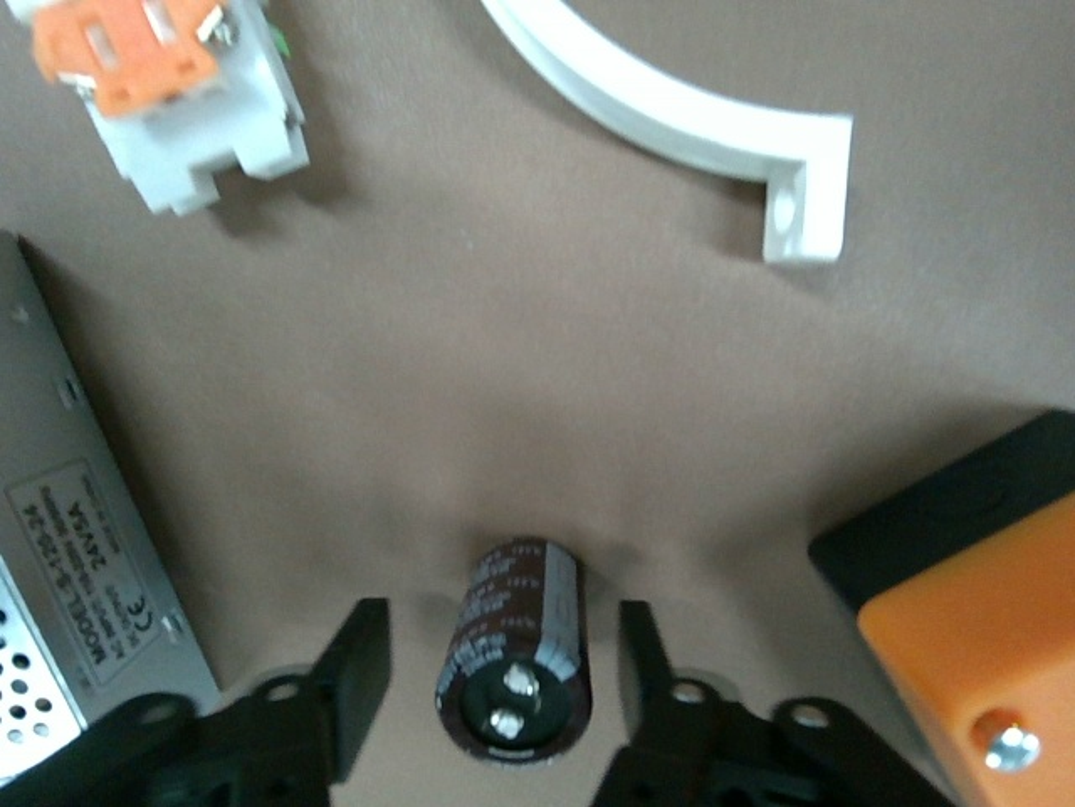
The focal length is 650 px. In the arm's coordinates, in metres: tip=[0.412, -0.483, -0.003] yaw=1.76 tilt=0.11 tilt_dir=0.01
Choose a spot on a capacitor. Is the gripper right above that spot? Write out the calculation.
Capacitor: pixel (513, 648)
Where the gripper would land: (501, 657)
Gap right in the picture ~ 0.006 m
Gap up in the picture ~ 0.028 m
Picture right, in the arm's axes = (cos(yaw), sin(yaw)) = (cos(1.76), sin(1.76)) = (-0.188, 0.982)
Picture up, in the arm's axes = (-sin(yaw), cos(yaw)) = (-0.982, -0.188)
Move = gap right * picture right + gap up * picture up = 0.006 * (-0.188, 0.982) + 0.028 * (-0.982, -0.188) = (-0.029, 0.001) m
Goal = tip + move = (0.412, -0.483) + (-0.029, 0.001) = (0.383, -0.482) m
Length of the move = sqrt((-0.029)**2 + 0.001**2) = 0.029 m
Lined up (within 0.02 m)? 0.029 >= 0.02, so no
